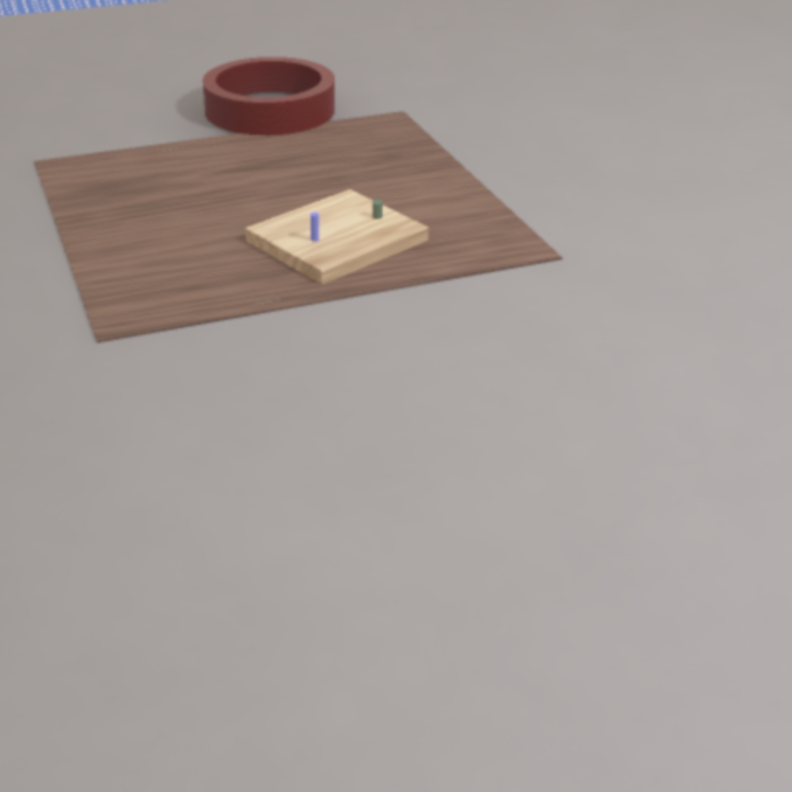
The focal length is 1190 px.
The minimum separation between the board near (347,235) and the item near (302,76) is 117 millimeters.
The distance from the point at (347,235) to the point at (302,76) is 249 millimeters.
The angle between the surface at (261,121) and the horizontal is 90°.
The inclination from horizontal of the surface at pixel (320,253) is 0°.
